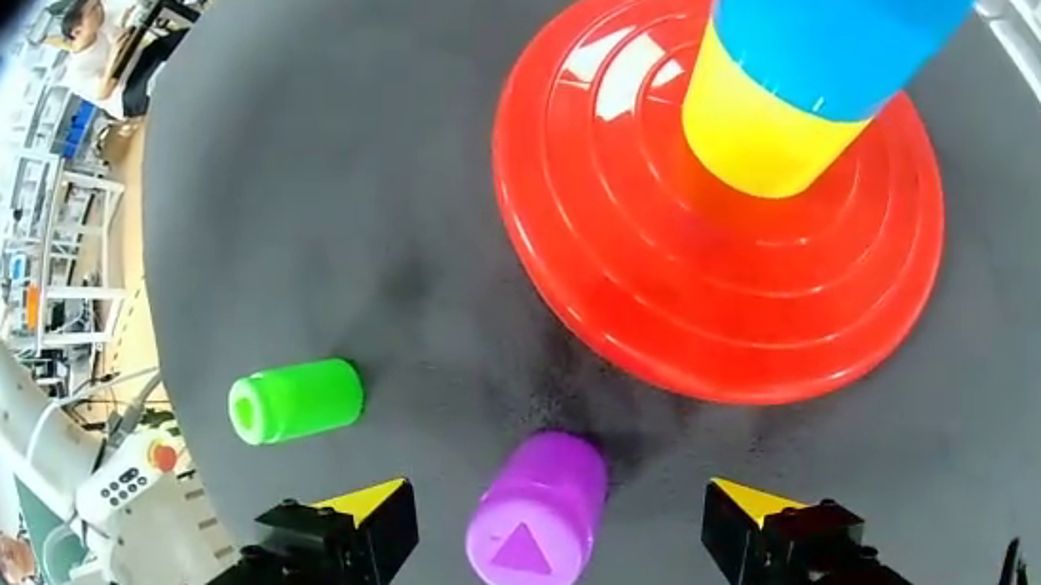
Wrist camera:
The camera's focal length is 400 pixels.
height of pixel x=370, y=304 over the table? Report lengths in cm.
about 0.0 cm
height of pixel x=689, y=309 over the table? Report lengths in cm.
about 2.1 cm
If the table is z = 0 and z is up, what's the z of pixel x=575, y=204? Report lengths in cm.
about 2.3 cm
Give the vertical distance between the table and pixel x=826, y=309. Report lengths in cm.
about 2.1 cm
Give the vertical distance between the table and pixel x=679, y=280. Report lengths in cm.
about 2.2 cm
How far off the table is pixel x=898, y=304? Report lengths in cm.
about 1.9 cm
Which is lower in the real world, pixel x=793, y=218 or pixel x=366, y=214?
pixel x=366, y=214
